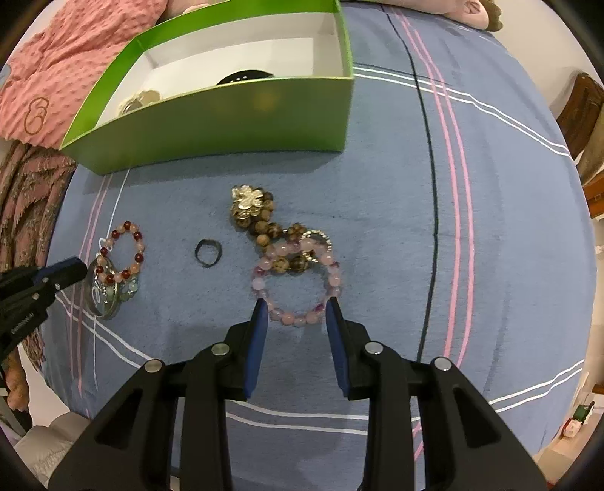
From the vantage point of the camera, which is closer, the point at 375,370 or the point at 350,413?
the point at 375,370

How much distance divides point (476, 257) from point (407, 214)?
69mm

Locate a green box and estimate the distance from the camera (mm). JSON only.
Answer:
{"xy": [227, 121], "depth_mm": 134}

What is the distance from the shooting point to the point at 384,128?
6.68 inches

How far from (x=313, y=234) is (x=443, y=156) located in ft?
0.443

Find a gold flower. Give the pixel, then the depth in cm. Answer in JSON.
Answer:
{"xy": [257, 212], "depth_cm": 14.9}

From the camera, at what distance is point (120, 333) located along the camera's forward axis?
0.154 m

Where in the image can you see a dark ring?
(208, 253)

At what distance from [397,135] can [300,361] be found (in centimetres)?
19.1

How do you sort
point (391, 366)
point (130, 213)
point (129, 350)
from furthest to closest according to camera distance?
point (130, 213) > point (129, 350) > point (391, 366)

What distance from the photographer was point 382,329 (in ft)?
0.458

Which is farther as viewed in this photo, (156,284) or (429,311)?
(156,284)

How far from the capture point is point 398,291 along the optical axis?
0.472 ft

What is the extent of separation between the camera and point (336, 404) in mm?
131

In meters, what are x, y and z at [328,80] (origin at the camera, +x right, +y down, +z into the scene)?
(0.016, -0.087, 0.098)

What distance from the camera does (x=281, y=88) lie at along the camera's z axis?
0.349 feet

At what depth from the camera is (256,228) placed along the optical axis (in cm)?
14.6

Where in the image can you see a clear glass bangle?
(104,298)

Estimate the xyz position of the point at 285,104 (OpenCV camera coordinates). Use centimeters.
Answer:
(-0.7, -8.4, 11.9)

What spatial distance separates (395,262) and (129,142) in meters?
0.230

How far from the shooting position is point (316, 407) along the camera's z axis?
0.432ft

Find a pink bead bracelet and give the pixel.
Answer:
[298, 283]
